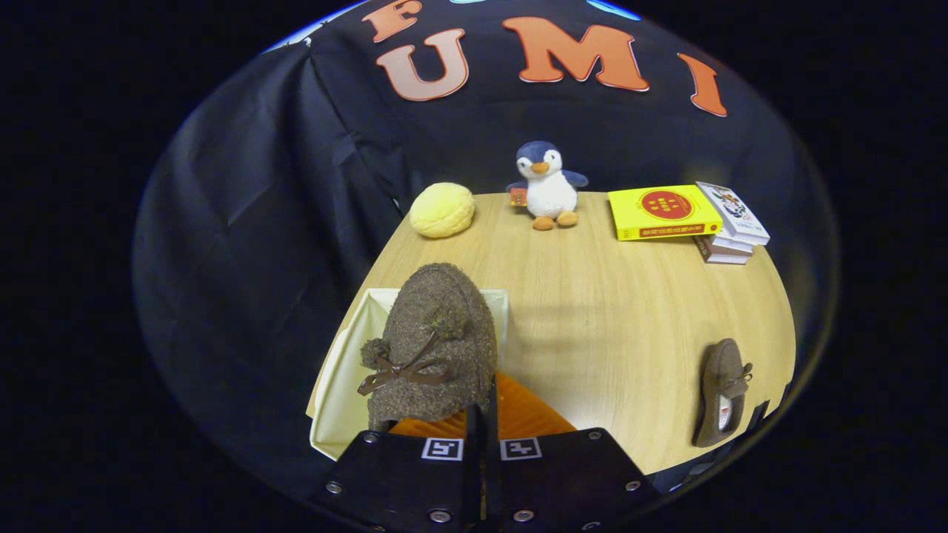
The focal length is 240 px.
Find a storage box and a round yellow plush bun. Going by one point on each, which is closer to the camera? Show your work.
Storage box: pixel (341, 406), depth ~ 21.1 cm
Round yellow plush bun: pixel (442, 208), depth ~ 53.0 cm
Comparison: 21.1 < 53.0
Closer: storage box
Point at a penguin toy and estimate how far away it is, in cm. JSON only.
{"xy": [551, 182], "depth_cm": 48.5}
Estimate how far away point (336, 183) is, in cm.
73.7
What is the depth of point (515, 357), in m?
0.361
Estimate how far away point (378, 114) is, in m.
0.628
